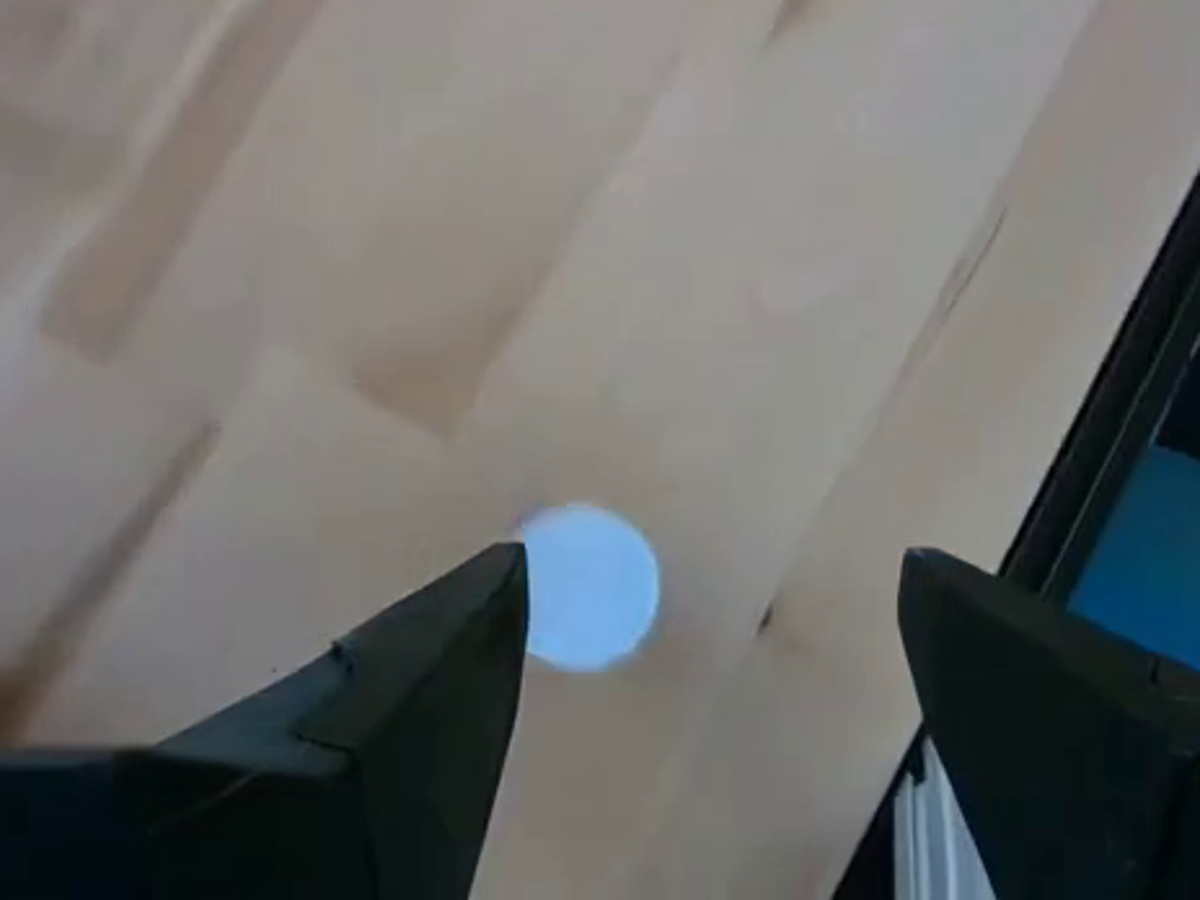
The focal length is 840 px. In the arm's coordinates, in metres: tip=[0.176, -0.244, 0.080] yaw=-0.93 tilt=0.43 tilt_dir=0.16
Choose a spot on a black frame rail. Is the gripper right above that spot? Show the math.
Black frame rail: at (1167, 358)
Where the gripper would land: (613, 531)
Gap right in the picture ≈ 0.153 m
Gap up in the picture ≈ 0.045 m
Picture right, in the arm's axes = (cos(yaw), sin(yaw)) = (cos(-0.93), sin(-0.93)) = (0.598, -0.802)
Picture up, in the arm's axes = (-sin(yaw), cos(yaw)) = (0.802, 0.598)
Move = gap right × picture right + gap up × picture up = 0.153 × (0.598, -0.802) + 0.045 × (0.802, 0.598) = (0.128, -0.096) m
Target = tip + move = (0.176, -0.244) + (0.128, -0.096) = (0.304, -0.340) m
Distance to move = √(0.128² + (-0.096)²) = 0.160 m
Lined up (within 0.02 m)? 0.160 ≥ 0.02, so no
